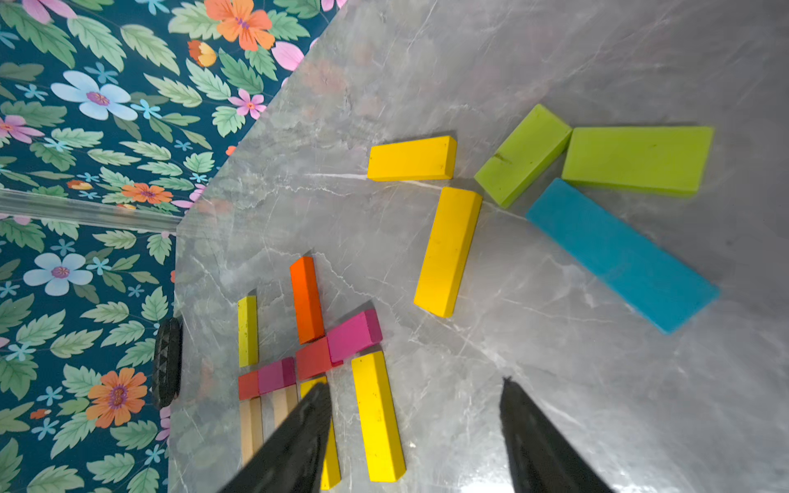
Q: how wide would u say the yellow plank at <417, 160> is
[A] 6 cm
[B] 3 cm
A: B
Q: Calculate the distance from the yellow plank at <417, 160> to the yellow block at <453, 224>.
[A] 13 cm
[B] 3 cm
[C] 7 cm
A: C
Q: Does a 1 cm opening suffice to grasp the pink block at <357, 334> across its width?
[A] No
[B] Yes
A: A
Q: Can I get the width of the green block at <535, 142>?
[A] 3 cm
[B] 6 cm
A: A
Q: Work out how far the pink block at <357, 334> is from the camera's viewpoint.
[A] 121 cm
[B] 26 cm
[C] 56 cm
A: B
